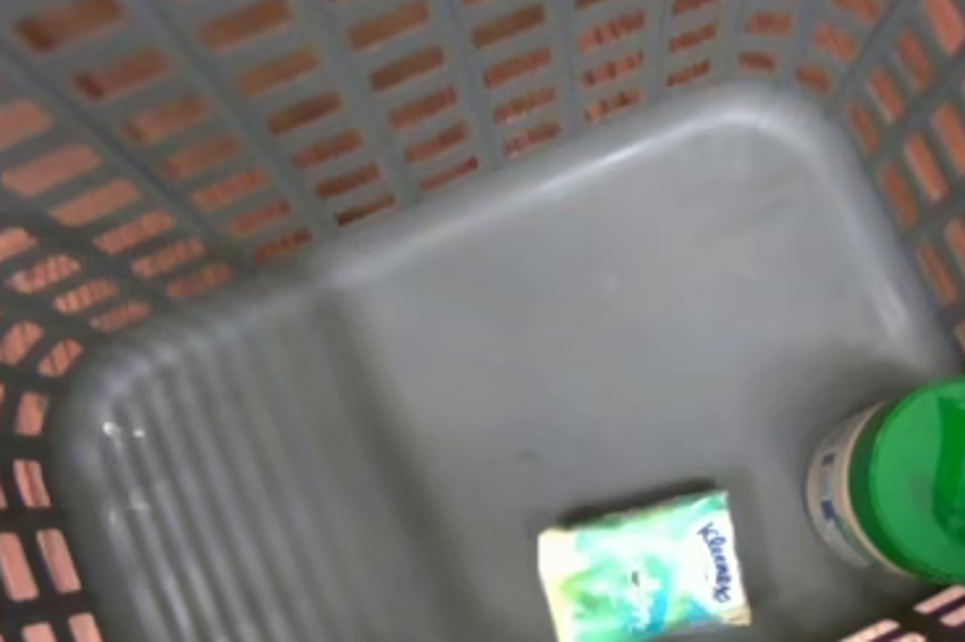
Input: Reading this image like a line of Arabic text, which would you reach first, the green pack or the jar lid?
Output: the jar lid
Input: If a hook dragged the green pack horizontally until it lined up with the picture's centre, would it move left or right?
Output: left
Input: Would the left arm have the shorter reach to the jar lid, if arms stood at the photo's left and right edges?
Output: no
